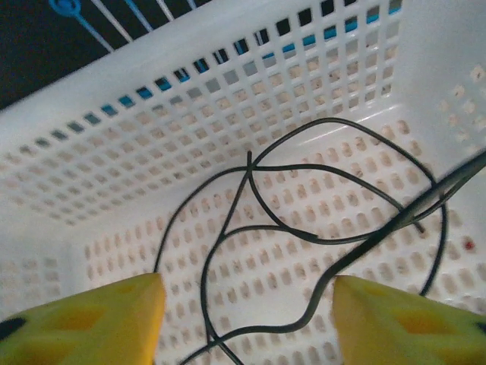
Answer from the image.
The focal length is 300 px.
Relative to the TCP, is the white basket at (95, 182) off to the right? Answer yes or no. no
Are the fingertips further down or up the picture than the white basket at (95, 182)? In the picture, the fingertips appear further down.
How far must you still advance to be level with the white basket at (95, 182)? Projected onto the approach axis, the distance from the fingertips to the white basket at (95, 182) comes to 4.1 inches.
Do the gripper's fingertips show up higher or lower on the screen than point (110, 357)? In the 2D image, the gripper's fingertips appear higher than point (110, 357).
